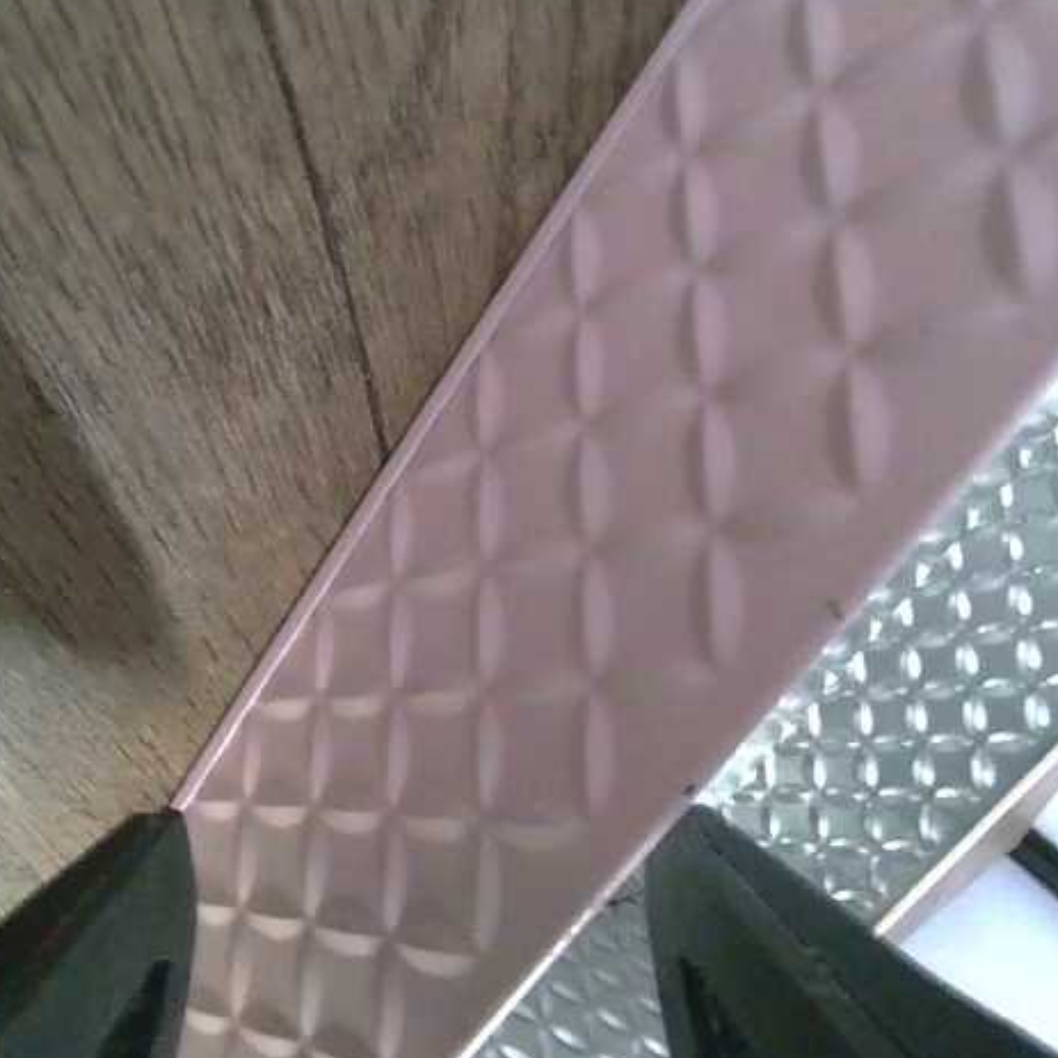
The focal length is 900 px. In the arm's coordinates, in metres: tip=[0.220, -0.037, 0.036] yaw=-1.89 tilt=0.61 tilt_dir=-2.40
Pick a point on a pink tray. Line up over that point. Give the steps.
Pink tray: pixel (636, 501)
Going straight down, the gripper lands at: (421, 857)
Gap right in the picture: about 0.025 m
Gap up in the picture: about 0.037 m
Picture right, in the arm's axes = (cos(yaw), sin(yaw)) = (cos(-1.89), sin(-1.89)) = (-0.314, -0.949)
Picture up, in the arm's axes = (-sin(yaw), cos(yaw)) = (0.949, -0.314)
Move = gap right * picture right + gap up * picture up = 0.025 * (-0.314, -0.949) + 0.037 * (0.949, -0.314) = (0.027, -0.035) m
New position = tip + move = (0.220, -0.037) + (0.027, -0.035) = (0.247, -0.072) m
Length of the move = sqrt(0.027^2 + (-0.035)^2) = 0.044 m
Lined up to begin with (within 0.02 m)? 0.044 >= 0.02, so no
